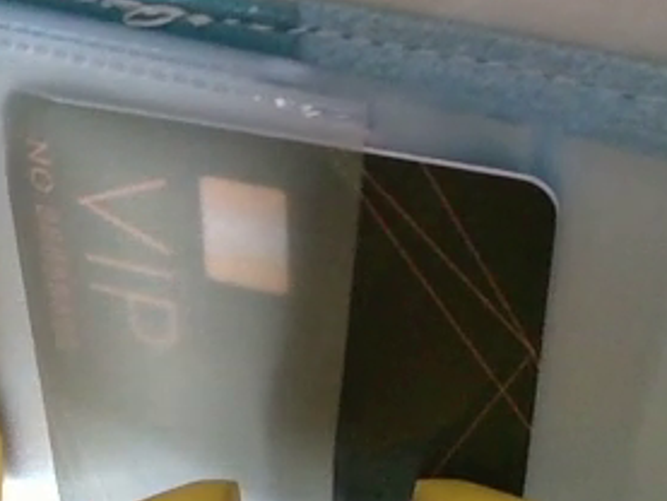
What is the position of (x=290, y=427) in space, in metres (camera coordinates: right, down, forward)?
(-0.004, 0.018, 0.098)

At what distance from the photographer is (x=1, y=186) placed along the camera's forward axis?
10.1 cm

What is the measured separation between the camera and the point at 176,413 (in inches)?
4.08

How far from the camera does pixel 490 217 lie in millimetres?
80

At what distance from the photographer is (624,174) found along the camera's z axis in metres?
0.075

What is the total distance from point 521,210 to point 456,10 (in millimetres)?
18

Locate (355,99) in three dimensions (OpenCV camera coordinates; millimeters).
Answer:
(2, -13, 81)

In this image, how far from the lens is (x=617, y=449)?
8.5cm

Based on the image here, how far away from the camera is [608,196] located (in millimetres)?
76

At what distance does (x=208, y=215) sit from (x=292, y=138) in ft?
0.042

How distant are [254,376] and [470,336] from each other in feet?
0.079

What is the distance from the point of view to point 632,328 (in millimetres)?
80

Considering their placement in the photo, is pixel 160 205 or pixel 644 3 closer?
pixel 644 3

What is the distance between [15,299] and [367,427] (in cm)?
4.3

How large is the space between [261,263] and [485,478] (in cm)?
2.9

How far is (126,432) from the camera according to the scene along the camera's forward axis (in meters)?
0.108

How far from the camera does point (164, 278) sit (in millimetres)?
96

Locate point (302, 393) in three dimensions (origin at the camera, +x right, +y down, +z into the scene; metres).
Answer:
(-0.003, 0.014, 0.096)

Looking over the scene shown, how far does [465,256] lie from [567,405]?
0.053ft
